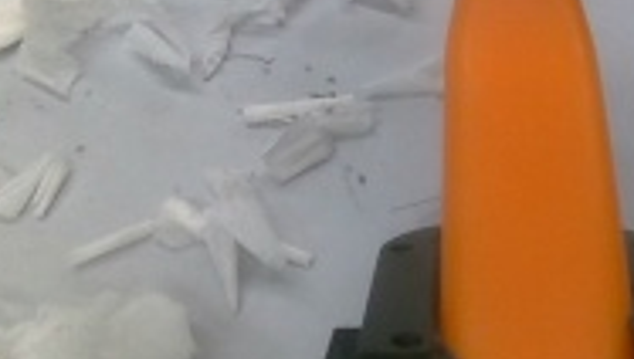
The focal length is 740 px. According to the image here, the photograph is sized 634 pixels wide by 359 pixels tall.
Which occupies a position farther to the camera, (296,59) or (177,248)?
(296,59)

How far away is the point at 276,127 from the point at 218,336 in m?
0.055

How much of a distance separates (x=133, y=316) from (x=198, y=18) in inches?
3.49

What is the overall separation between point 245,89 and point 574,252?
13.0 cm

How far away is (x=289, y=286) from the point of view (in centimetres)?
16.3

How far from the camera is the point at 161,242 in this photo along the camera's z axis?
174mm

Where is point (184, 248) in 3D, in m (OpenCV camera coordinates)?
(-0.028, 0.016, 0.172)

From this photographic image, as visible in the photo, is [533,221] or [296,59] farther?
[296,59]

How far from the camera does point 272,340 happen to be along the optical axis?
0.515 feet

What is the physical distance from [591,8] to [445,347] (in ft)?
0.473

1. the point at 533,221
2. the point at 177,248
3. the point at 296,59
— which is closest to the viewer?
the point at 533,221

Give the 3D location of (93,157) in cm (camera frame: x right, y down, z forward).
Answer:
(-5.2, -0.5, 19.0)

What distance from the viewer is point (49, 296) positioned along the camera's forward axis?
17.1 cm

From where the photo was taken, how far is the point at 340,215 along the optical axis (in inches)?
6.72

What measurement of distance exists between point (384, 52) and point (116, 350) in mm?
97

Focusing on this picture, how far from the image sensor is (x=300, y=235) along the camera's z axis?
0.169 metres

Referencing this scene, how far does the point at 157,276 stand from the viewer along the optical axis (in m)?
0.169

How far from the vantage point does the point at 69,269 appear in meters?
0.174

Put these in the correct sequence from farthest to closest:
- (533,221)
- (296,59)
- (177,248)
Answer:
(296,59), (177,248), (533,221)

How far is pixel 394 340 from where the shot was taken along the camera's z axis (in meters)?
0.079

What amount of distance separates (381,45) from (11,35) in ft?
0.321

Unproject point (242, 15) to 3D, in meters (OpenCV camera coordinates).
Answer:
(-0.019, -0.044, 0.209)
